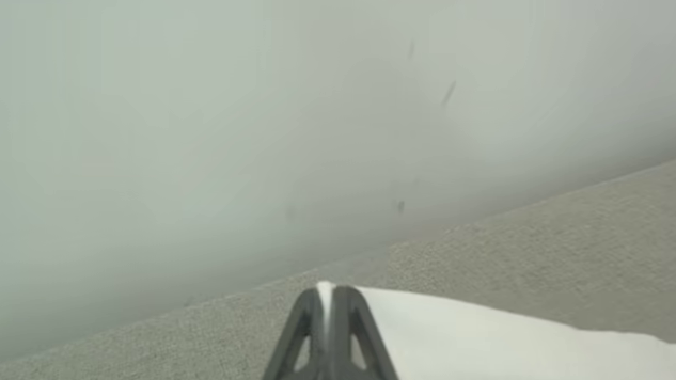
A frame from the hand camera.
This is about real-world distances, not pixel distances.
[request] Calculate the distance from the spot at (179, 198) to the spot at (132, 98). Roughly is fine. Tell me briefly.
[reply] Around 68 mm, point to point.
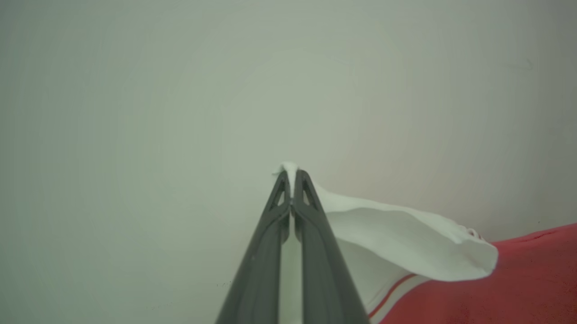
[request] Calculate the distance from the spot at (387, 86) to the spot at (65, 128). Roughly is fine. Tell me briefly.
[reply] Around 405 mm, point to point.
